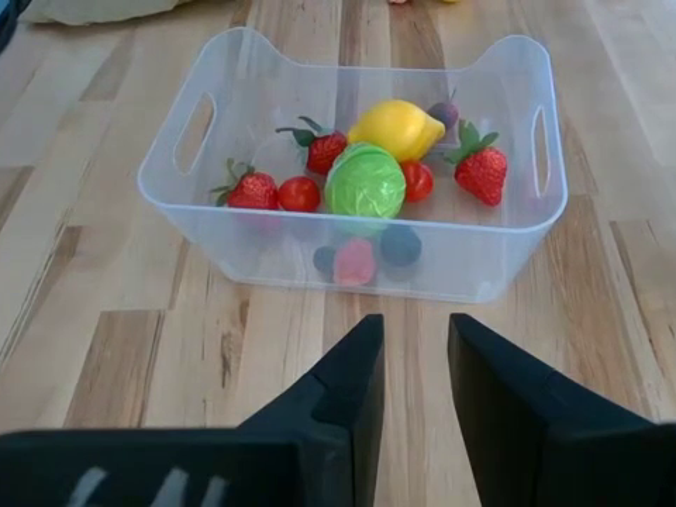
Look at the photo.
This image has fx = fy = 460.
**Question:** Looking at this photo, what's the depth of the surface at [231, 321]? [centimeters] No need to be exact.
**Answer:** Approximately 27 centimeters

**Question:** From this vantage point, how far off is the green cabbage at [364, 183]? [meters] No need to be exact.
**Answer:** Approximately 0.25 meters

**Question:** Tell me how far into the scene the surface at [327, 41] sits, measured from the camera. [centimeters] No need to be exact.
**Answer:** Approximately 40 centimeters

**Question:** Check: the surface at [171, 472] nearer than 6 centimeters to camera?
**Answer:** Yes

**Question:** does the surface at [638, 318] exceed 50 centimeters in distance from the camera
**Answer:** No

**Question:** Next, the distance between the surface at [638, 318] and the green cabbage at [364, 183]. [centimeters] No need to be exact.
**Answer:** Approximately 17 centimeters

